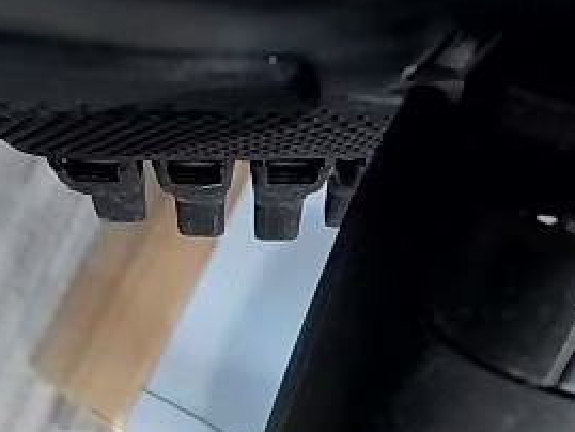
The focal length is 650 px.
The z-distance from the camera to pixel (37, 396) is 880 mm.
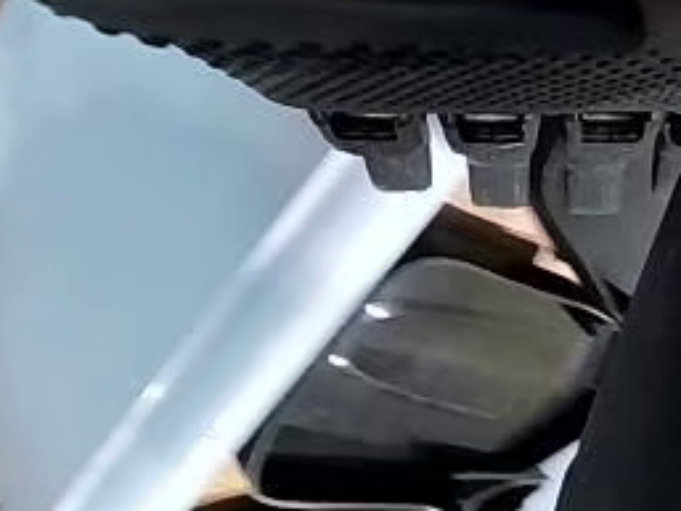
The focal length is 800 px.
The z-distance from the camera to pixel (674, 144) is 122 mm.
